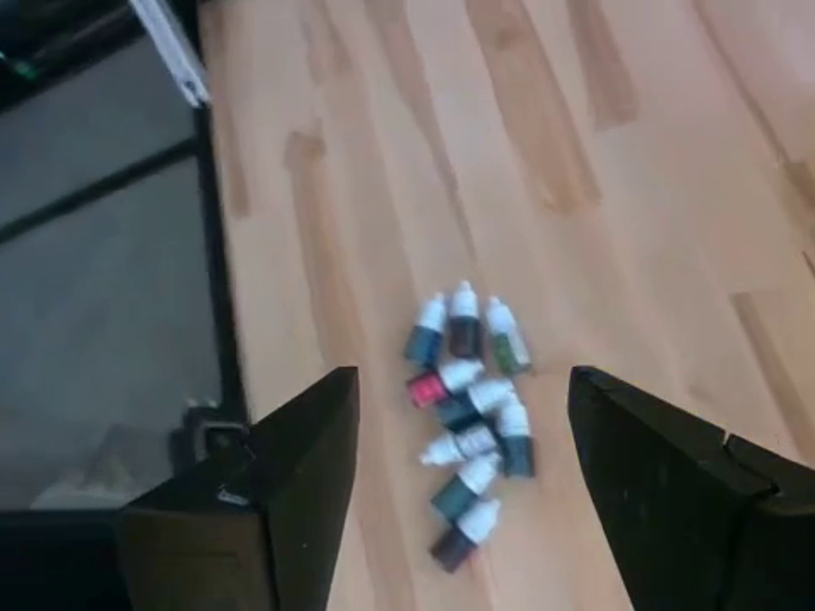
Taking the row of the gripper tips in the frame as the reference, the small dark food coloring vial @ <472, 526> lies below it.
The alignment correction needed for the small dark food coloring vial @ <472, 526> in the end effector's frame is 2cm to the right and 17cm down.
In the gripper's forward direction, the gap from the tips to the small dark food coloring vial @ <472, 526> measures 15cm.
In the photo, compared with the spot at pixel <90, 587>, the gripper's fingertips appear higher.
